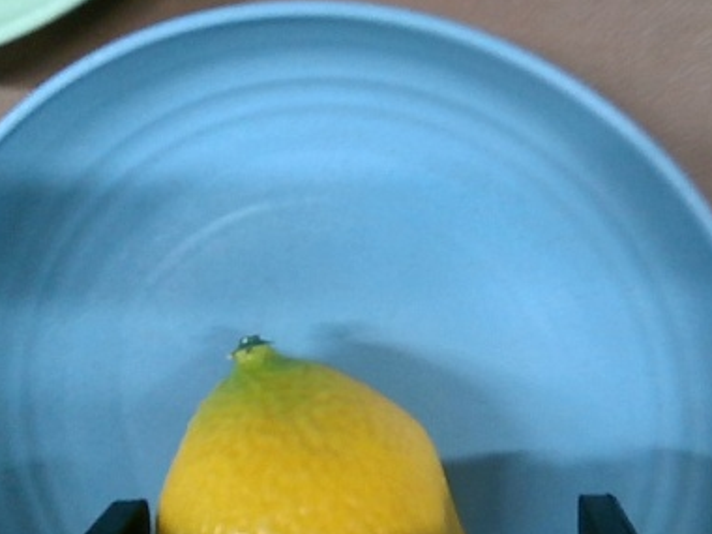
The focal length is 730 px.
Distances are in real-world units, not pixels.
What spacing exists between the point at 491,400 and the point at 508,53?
0.075 metres

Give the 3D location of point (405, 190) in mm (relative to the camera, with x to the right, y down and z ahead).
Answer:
(11, -16, 154)

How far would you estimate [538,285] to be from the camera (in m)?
0.154

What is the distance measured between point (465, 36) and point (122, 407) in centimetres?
11.4

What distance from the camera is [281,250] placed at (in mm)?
163

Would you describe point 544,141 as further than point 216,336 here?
No

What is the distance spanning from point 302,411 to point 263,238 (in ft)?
0.147

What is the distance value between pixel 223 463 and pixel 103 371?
0.056 metres

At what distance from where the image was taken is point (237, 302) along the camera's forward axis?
16.7cm

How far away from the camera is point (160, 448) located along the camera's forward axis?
0.177 metres

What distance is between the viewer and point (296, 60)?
0.476 ft

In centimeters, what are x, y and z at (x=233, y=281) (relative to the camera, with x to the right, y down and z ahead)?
(-2.7, 0.3, 16.6)

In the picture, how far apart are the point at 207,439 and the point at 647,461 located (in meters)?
0.094

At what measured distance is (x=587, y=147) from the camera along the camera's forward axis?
0.138 m

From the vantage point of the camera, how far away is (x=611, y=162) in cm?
13.8

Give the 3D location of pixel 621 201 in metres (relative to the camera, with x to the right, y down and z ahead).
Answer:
(0.053, -0.013, 0.140)

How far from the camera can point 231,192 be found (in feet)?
0.527

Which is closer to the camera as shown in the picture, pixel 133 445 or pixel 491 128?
pixel 491 128

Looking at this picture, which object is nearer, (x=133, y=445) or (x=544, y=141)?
(x=544, y=141)

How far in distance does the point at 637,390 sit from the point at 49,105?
136 mm

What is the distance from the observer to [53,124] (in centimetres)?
15.1
